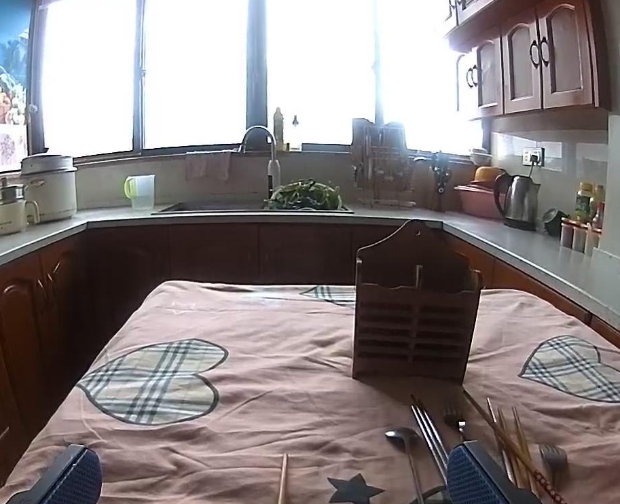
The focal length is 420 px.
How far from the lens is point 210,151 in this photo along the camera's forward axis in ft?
7.216

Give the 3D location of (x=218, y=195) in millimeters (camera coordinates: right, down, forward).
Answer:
(-453, -289, 2067)

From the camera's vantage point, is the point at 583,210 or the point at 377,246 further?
the point at 583,210

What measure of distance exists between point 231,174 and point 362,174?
0.641 meters

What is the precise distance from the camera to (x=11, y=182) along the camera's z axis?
4.953 feet

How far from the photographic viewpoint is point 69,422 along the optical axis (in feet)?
1.114

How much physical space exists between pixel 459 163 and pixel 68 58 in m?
2.330

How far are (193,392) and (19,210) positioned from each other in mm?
1402

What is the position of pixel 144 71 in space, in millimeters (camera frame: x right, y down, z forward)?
(-907, -1078, 2136)

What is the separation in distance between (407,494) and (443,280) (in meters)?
0.284

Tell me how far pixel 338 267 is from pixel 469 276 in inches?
45.10

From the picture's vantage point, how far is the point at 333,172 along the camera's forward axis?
2073 mm

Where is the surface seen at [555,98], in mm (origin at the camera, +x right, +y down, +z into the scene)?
(822, -547, 1168)

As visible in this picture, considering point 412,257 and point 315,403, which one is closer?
point 315,403

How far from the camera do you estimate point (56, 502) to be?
2.62 inches

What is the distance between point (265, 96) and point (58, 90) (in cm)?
127.4

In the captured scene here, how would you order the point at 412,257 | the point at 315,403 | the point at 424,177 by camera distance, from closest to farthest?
1. the point at 315,403
2. the point at 412,257
3. the point at 424,177

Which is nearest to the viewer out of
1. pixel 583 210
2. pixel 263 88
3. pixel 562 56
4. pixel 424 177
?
pixel 562 56

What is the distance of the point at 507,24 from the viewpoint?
1.395 m

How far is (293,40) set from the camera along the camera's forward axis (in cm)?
216.3

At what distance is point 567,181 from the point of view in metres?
1.517

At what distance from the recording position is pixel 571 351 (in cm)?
54.6

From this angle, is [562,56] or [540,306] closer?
[540,306]
